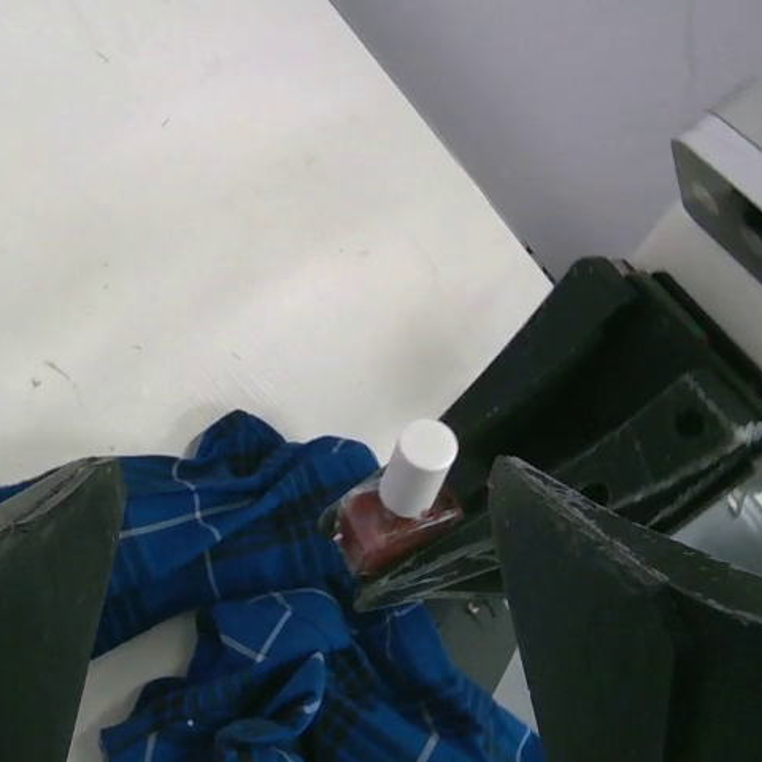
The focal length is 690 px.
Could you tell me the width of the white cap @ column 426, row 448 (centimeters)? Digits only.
1.5
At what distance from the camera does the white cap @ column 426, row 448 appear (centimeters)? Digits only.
18.1
